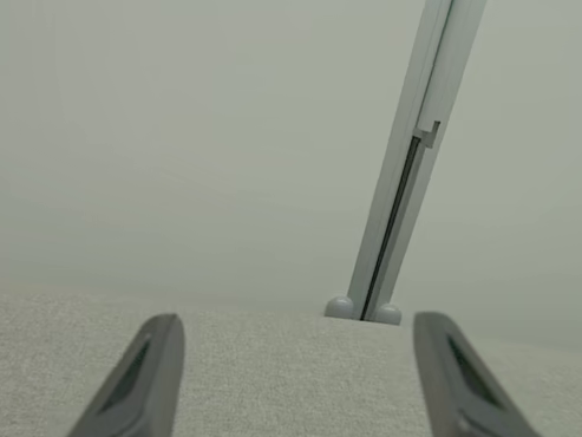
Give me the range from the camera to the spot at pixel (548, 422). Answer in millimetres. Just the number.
368
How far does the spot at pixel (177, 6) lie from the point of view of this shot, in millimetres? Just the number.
677
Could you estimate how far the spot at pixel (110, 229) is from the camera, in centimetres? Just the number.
74.6
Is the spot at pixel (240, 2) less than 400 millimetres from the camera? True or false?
false
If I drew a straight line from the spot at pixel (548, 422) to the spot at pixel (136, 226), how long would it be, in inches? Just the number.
21.4
